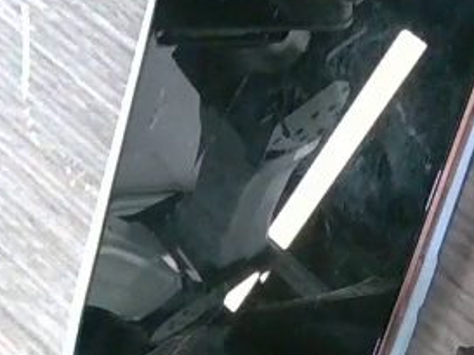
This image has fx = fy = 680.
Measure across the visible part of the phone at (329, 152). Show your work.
Physical span ~ 7.9 cm
Endpoints: (130, 84), (457, 196)
Span in pixels = sqrt((457 - 130)**2 + (196 - 84)**2) = 346 px
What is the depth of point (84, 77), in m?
0.18
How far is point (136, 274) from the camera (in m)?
0.16
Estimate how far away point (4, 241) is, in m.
0.19
